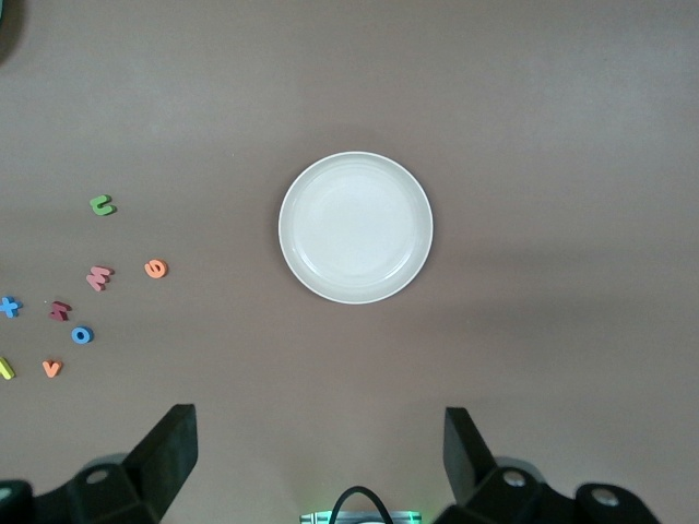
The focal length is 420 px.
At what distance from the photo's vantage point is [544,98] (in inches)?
20.78

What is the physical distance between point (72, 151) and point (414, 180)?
17.42 inches

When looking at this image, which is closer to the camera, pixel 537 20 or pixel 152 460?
pixel 152 460

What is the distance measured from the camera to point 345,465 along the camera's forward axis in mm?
651

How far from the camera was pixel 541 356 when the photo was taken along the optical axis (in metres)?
0.608

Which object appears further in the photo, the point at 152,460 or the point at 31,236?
the point at 31,236

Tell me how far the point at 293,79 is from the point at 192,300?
12.84 inches

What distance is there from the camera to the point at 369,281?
1.895 ft

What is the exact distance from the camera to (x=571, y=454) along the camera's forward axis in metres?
0.645

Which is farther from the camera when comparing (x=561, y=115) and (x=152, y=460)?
(x=561, y=115)

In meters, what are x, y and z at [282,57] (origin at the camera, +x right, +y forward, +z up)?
(-0.086, 0.517, 0.254)

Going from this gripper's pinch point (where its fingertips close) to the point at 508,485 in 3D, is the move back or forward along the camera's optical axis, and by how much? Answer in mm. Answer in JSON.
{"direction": "back", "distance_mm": 63}

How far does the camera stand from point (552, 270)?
579 millimetres

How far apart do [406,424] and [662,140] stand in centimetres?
52.0

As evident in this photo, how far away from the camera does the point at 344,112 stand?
0.532m

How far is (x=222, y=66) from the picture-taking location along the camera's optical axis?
51.9 centimetres

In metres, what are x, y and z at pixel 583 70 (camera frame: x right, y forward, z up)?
(0.288, 0.520, 0.240)

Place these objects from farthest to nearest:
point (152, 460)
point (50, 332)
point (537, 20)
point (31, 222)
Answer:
1. point (50, 332)
2. point (31, 222)
3. point (537, 20)
4. point (152, 460)

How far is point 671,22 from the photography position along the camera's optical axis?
508 millimetres

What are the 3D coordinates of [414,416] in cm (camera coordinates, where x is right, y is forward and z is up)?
(9.3, 63.1, -22.9)

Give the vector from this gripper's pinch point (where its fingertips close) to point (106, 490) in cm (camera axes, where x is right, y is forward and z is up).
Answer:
(-4.8, -6.3, 0.5)

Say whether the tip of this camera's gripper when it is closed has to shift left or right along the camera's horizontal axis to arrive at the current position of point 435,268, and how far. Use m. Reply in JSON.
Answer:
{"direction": "right", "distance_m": 0.124}

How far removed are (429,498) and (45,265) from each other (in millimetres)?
666

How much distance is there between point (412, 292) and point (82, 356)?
487 mm

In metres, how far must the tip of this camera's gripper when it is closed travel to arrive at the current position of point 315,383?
0.472

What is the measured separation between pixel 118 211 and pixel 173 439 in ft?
1.700

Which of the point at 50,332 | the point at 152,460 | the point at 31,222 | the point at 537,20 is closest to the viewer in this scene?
the point at 152,460
